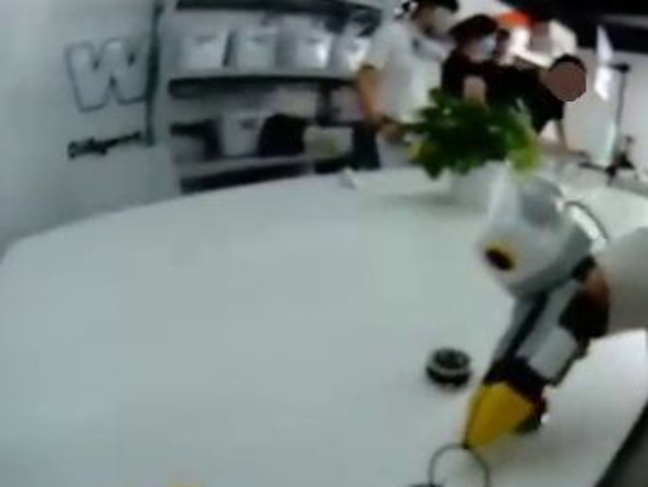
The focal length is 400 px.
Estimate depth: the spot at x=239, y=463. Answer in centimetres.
25.0 centimetres.

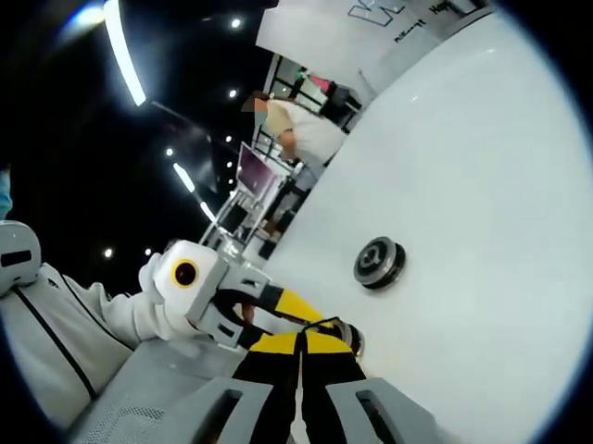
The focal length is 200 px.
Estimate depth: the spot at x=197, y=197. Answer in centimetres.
412.0 centimetres.

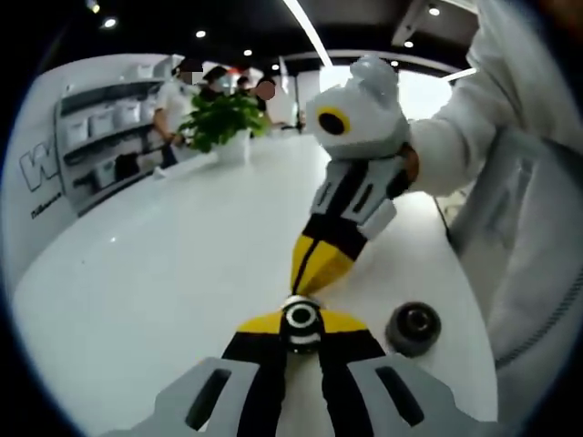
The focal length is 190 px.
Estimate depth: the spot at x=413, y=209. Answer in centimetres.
28.3 centimetres.

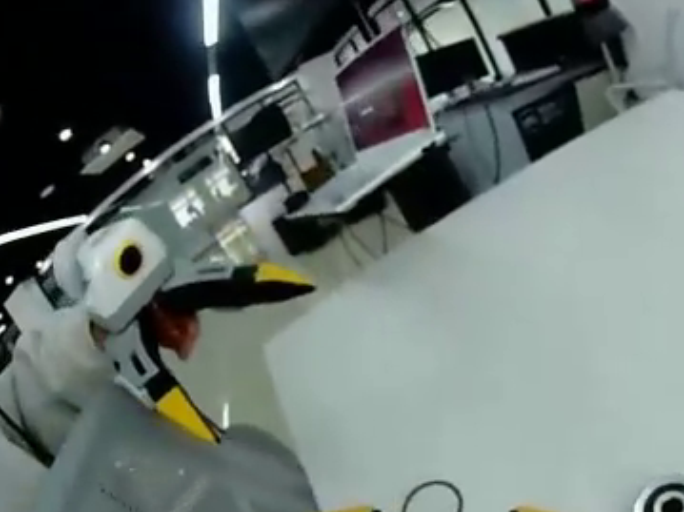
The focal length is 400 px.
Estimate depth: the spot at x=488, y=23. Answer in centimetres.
344.9 centimetres.

